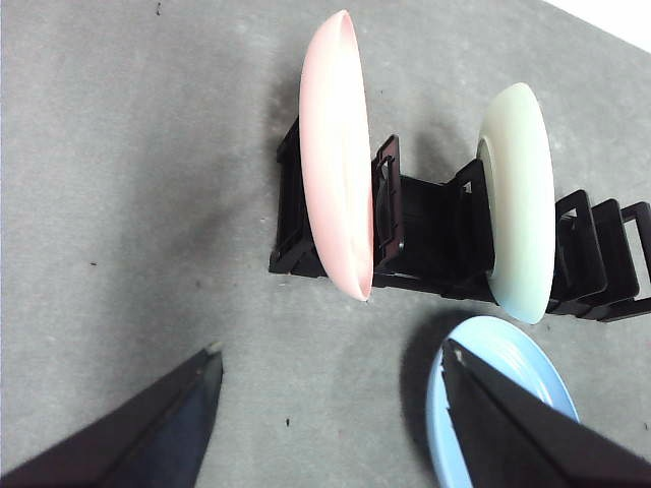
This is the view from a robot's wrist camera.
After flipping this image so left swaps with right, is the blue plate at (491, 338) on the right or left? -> left
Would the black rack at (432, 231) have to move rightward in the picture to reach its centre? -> no
